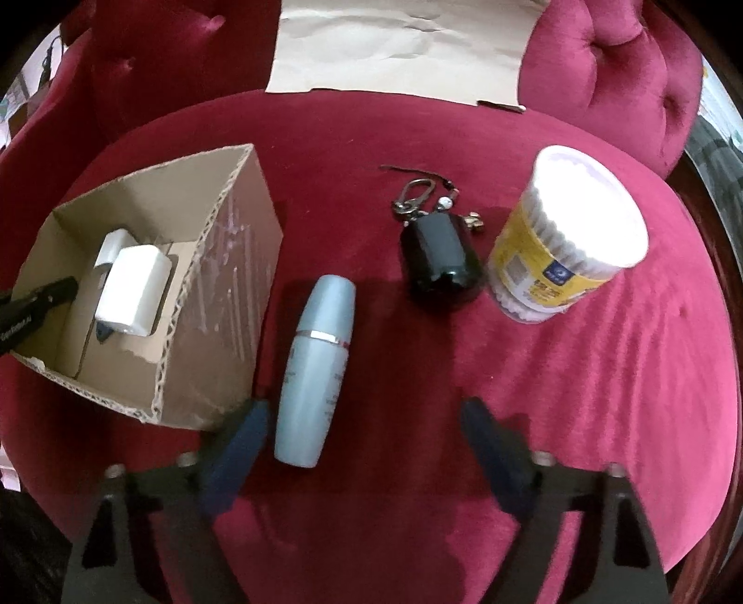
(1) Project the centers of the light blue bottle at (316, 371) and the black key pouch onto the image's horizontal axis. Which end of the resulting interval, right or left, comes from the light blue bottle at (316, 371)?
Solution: left
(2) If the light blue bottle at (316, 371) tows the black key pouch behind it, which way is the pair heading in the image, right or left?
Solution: left
